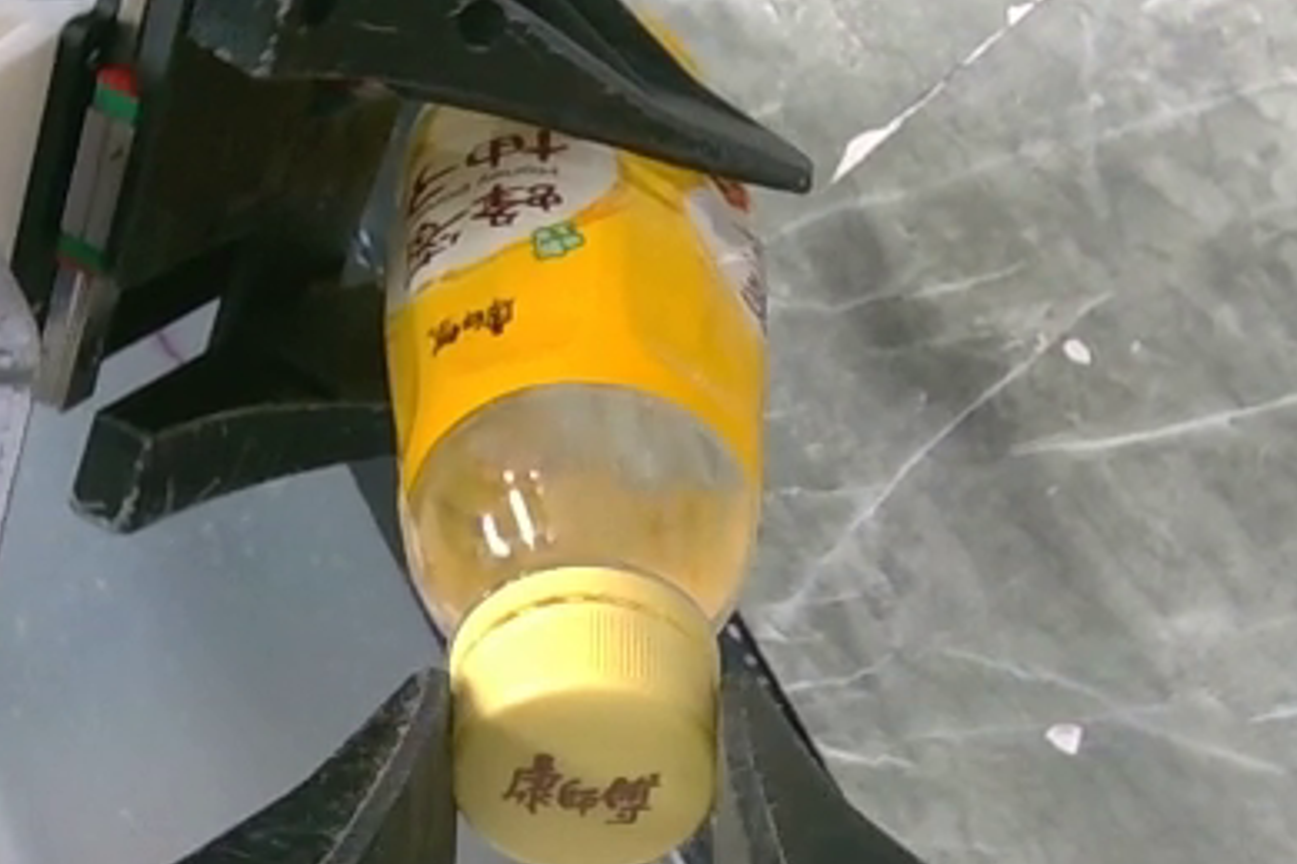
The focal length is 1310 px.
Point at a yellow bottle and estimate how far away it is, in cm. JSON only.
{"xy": [578, 285], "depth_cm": 18.8}
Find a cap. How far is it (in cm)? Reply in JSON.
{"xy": [585, 668], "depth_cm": 13.2}
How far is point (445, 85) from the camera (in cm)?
20.0
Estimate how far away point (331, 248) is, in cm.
25.9
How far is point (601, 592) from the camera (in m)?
0.140
